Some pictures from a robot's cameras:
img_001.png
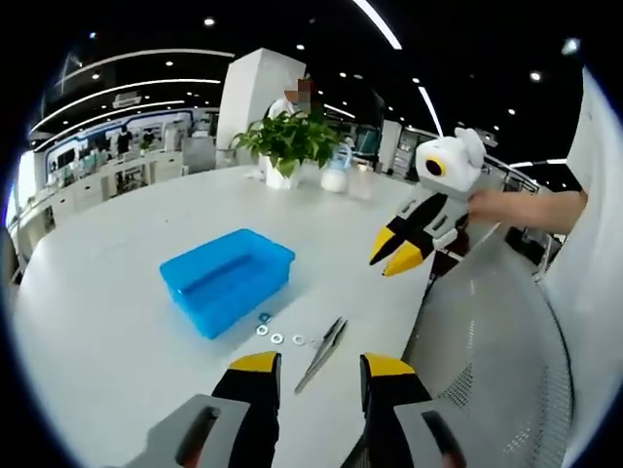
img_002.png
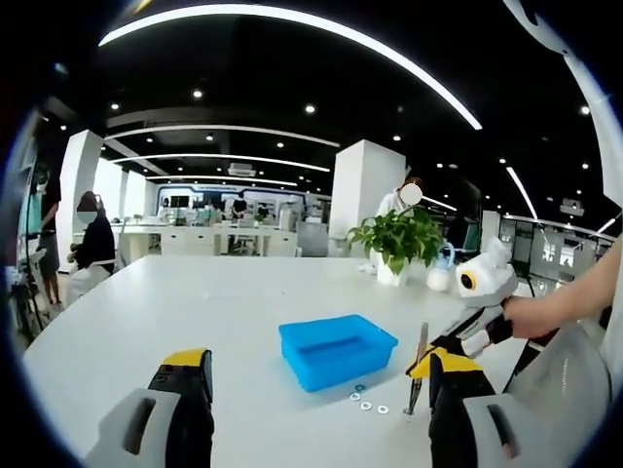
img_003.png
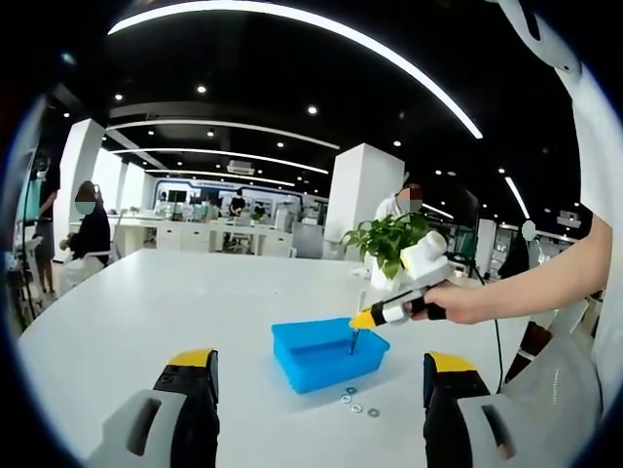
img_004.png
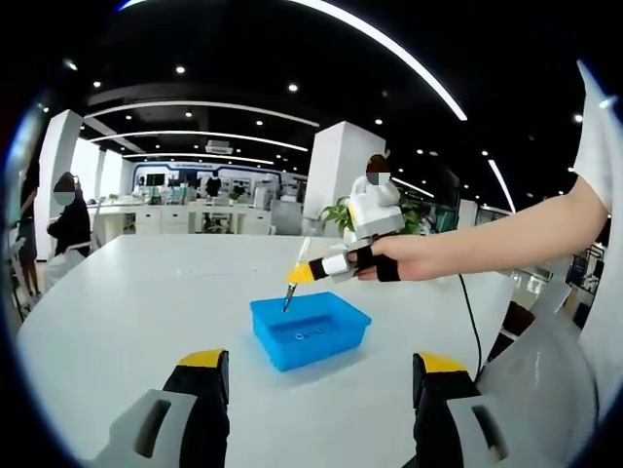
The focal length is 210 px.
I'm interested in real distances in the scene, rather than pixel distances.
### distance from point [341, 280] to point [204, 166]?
560.0 centimetres.

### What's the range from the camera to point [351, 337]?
30.4 centimetres.

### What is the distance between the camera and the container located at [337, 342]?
28.7 centimetres.

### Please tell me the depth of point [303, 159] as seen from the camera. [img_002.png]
484.8 centimetres.

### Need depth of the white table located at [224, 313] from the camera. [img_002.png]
43.9 centimetres.

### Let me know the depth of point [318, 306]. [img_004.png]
38.8 centimetres.

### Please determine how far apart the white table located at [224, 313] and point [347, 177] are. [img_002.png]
354.9 centimetres.

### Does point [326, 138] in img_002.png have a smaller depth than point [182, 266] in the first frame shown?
Nope.

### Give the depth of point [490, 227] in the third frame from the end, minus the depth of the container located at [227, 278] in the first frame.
391.1 centimetres.

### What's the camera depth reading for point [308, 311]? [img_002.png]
51.5 centimetres.

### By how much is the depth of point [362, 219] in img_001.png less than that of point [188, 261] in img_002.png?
23.4 centimetres.

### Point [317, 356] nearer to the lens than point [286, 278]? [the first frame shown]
Yep.

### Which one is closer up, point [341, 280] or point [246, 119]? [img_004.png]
Point [341, 280].

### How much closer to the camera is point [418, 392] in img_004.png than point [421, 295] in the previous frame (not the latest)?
19.2 centimetres.

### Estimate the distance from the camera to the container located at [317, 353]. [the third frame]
34.0 centimetres.

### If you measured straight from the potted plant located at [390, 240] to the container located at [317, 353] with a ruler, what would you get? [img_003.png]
51.9 centimetres.

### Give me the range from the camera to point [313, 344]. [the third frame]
35.8 centimetres.

